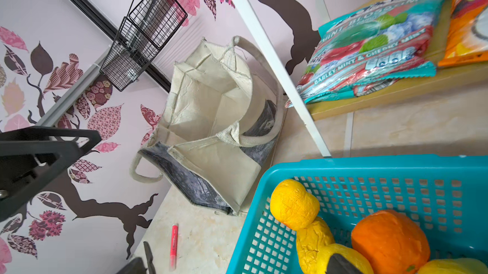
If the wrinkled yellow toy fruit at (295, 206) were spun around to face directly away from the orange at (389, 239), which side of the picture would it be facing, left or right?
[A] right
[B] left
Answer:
[B] left
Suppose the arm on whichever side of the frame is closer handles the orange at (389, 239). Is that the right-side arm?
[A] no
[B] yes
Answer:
[B] yes
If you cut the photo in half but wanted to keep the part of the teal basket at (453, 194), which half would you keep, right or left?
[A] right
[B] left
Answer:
[A] right
